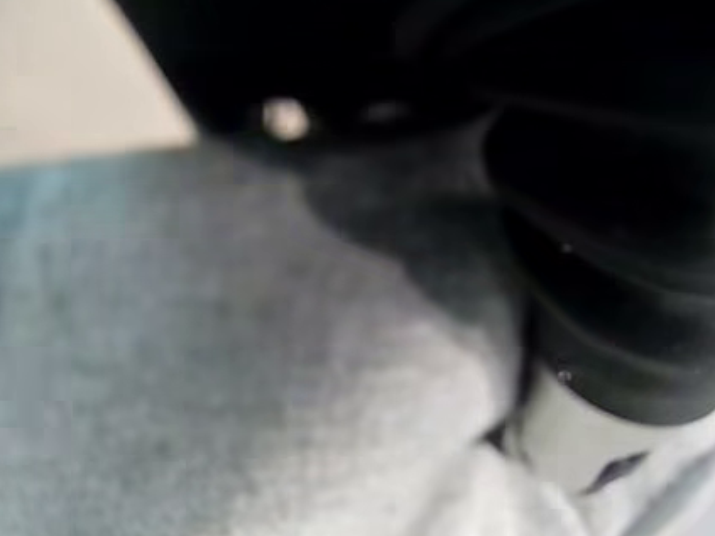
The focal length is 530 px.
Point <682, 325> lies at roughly 6.0 cm from the camera.
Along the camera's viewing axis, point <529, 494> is 8.9 cm out.
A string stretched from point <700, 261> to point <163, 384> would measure 7.5 cm.
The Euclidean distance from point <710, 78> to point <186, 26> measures 7.2 cm.
